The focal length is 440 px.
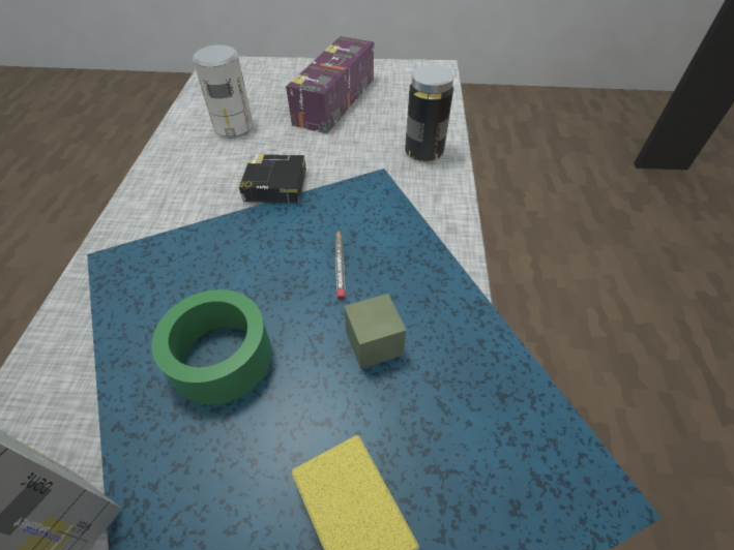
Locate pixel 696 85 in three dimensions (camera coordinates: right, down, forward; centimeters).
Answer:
(133.5, -77.1, 183.1)

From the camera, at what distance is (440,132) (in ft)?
2.104

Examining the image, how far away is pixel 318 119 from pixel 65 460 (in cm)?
56.7

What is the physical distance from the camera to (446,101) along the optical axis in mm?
607

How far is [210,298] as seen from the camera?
1.477ft

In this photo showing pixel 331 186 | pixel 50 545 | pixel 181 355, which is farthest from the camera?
pixel 331 186

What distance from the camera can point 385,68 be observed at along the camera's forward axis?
878mm

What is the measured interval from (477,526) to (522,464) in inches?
2.70

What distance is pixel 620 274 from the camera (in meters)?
1.719

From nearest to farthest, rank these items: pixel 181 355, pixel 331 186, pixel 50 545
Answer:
1. pixel 50 545
2. pixel 181 355
3. pixel 331 186

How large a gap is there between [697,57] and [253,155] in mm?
1950

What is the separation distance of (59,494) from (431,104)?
57.5cm

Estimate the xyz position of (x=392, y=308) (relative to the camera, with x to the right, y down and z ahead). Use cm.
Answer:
(2.6, 3.4, 44.2)

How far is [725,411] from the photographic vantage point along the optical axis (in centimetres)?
136.2

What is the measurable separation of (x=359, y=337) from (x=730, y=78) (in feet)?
7.145

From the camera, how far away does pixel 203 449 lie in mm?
398

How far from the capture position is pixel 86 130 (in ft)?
7.818

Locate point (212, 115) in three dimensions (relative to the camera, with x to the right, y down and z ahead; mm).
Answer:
(-245, -253, 697)

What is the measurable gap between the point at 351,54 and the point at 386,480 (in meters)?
0.680

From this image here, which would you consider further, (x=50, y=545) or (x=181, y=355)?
(x=181, y=355)

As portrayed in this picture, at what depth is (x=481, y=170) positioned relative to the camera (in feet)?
7.038
